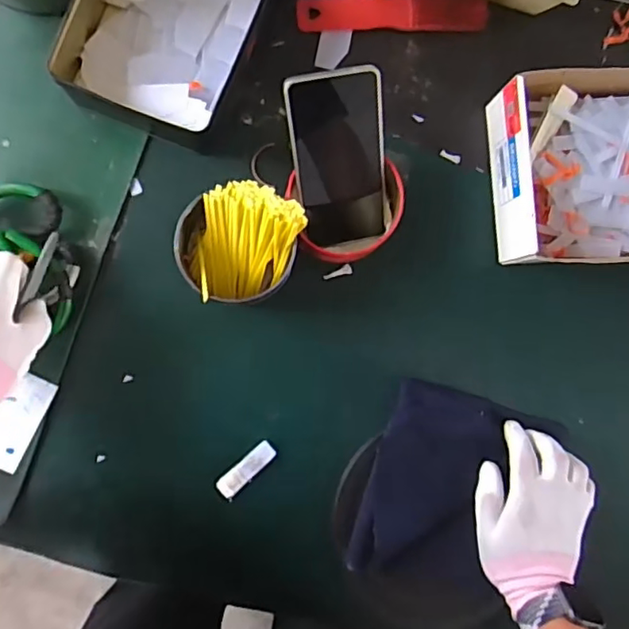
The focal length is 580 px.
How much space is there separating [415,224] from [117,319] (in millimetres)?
296

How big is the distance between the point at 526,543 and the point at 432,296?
0.24 meters

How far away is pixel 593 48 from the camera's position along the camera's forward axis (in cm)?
58.1

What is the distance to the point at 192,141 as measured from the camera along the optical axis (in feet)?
1.78

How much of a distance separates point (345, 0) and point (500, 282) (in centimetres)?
32.2

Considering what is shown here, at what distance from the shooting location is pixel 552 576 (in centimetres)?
52.6

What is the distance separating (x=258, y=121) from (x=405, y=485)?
0.37 meters

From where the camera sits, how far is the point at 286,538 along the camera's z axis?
1.950ft

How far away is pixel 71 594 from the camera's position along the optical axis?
128.3 cm

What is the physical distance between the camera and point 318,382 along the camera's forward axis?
58.1cm

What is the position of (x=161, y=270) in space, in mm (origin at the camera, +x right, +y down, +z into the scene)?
(-140, -42, 546)

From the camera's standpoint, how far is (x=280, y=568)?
604 millimetres

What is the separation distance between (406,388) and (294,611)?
249 millimetres

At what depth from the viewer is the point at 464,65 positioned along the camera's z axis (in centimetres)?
57.0

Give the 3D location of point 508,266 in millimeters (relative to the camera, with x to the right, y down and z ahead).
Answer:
(193, -48, 564)

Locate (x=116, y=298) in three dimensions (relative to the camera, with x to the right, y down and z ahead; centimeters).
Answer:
(-17.9, -1.7, 54.6)

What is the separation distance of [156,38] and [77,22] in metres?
0.07

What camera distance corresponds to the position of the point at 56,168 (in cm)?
54.0
